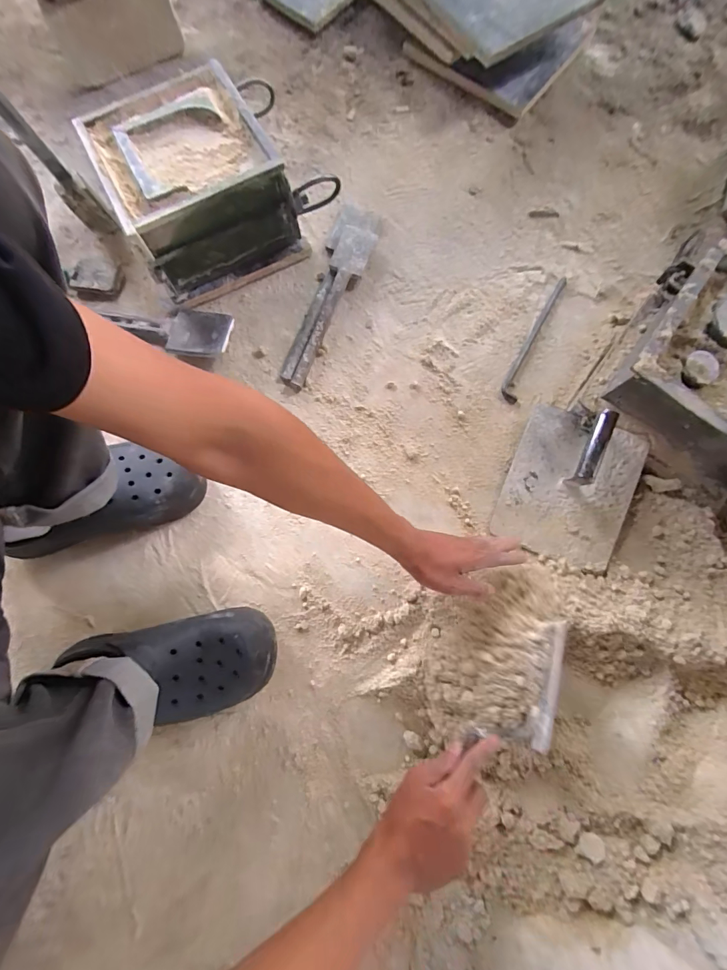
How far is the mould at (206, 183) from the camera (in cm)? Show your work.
Opposite edges: (172, 78), (264, 276)
Physical size ≈ 32.4 cm
Apparent size = √((264 - 172)² + (276 - 78)²) = 218 px
Focal length ≈ 410 px
Depth = focal length · physical size / apparent size = 410 · 32.4 / 218 = 60.9 cm
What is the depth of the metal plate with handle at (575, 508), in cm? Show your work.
Opposite edges: (622, 429), (571, 567)
Physical size ≈ 20.0 cm
Apparent size = √((622 - 571)² + (567 - 429)²) = 147 px
Depth = focal length · physical size / apparent size = 410 · 20.0 / 147 = 55.8 cm
